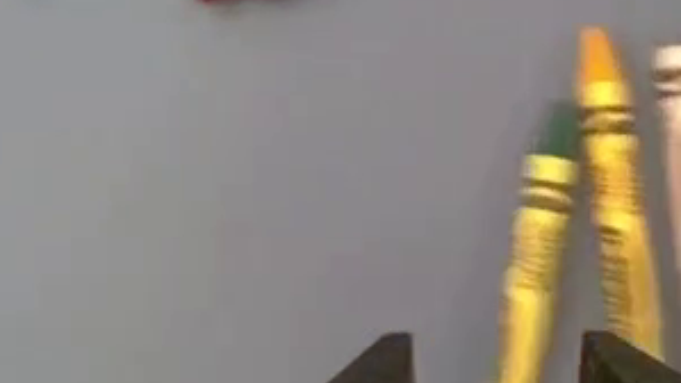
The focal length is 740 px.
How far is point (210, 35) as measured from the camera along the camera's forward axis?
190 mm

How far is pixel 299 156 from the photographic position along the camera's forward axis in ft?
0.59

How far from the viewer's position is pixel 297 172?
179mm

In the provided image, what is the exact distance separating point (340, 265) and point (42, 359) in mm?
80

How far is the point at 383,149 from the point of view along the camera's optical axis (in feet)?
0.57

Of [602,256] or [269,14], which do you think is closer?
[602,256]

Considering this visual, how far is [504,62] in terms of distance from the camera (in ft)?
0.55

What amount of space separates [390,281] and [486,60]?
0.06 metres

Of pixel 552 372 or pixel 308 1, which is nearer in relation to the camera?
pixel 552 372

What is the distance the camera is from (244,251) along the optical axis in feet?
0.59

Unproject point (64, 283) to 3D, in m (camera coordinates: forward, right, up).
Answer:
(0.193, -0.068, -0.023)

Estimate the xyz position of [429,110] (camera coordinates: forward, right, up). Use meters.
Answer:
(0.172, 0.021, 0.019)

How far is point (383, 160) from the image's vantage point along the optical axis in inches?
6.83

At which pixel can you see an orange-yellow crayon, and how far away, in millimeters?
(620, 210), 150 millimeters

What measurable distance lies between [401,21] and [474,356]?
3.13 inches

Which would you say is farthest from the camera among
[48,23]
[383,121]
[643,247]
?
[48,23]

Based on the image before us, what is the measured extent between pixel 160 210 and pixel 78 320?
0.112 feet

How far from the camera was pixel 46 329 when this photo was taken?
192 millimetres
